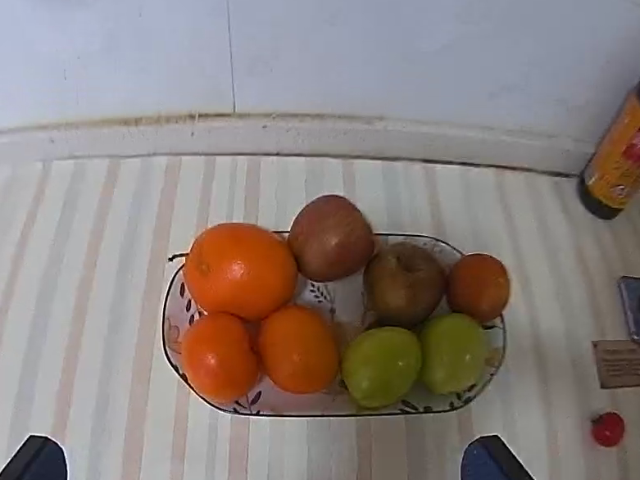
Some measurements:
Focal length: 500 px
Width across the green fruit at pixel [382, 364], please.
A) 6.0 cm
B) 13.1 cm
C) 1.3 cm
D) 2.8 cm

A

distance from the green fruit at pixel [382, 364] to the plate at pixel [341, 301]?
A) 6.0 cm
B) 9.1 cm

B

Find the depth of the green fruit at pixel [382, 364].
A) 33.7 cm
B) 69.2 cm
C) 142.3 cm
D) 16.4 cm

A

